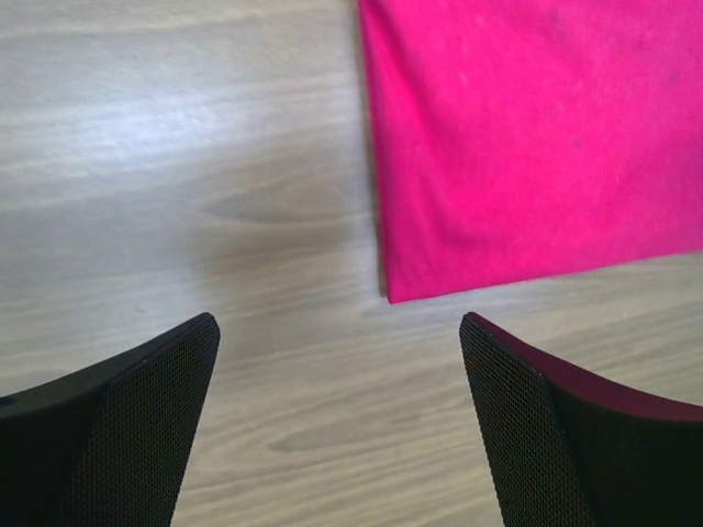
Please report the distance between the lens and point x=625, y=257.
1. 126.9 cm 2. 26.4 cm 3. 57.9 cm 4. 278.1 cm
2
Distance from point x=223, y=459 to point x=625, y=257?
1. 16.4 cm 2. 71.4 cm 3. 26.8 cm 4. 43.7 cm
3
does the camera sit more than 33 cm from point x=223, y=459
1. Yes 2. No
2
How far is point x=616, y=264 from where the picture was taken?
1. 14.7 cm 2. 47.2 cm 3. 26.4 cm
3
Checking: how far is point x=159, y=29 from my camera right now?
1. 18.1 cm 2. 4.4 cm 3. 2.2 cm 4. 8.9 cm
1
